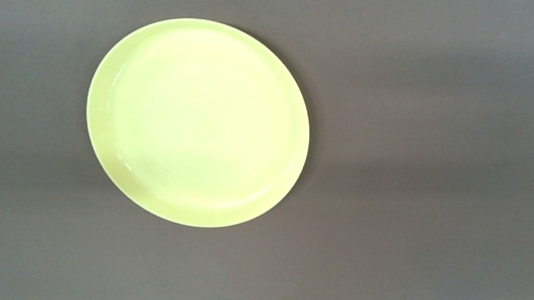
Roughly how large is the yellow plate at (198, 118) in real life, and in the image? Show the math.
Physical span ≈ 18.4 cm
Edge pixels: (87, 122), (307, 122)
Span in the image = 307 - 87 = 220 px
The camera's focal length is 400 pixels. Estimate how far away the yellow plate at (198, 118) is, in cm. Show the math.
Depth = focal length · physical span / span in the image = 400 · 18.4 / 220 = 33.5 cm
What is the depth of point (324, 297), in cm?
43.8
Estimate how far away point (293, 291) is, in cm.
43.2
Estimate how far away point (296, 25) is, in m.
0.319
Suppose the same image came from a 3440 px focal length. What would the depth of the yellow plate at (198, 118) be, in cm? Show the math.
Depth = focal length · physical span / span in the image = 3440 · 18.4 / 220 = 287.7 cm
